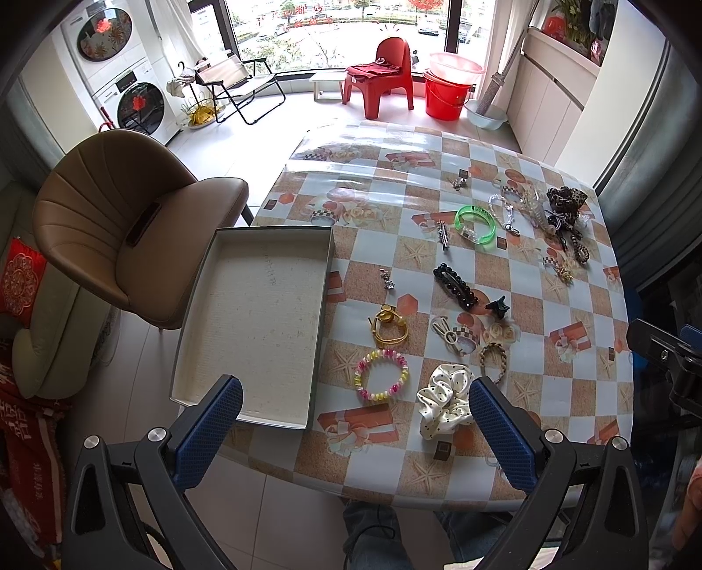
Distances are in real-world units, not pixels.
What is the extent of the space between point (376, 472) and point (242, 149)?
6.051ft

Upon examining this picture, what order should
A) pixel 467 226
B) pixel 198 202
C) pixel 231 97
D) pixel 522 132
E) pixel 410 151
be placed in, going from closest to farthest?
pixel 467 226, pixel 410 151, pixel 198 202, pixel 522 132, pixel 231 97

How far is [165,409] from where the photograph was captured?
2.813 ft

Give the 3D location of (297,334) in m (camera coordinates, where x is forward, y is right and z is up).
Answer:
(0.372, -0.080, -0.049)

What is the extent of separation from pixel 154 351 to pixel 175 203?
0.686 metres

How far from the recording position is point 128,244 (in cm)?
63.6

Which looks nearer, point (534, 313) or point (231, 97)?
point (534, 313)

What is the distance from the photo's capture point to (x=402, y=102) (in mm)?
1610

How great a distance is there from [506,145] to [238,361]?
1.906 m

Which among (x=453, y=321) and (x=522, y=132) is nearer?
(x=453, y=321)

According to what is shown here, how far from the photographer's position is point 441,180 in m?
0.488

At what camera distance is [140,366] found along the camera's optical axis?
92.8cm

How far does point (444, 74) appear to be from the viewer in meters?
1.178

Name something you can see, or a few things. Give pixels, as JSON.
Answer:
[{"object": "braided band", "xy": [494, 355]}]

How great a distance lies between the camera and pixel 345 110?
5.206 ft

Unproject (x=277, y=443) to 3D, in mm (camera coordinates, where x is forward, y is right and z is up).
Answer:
(311, -102, -189)

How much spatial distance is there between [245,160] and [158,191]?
87.6 centimetres

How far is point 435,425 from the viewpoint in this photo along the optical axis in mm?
282
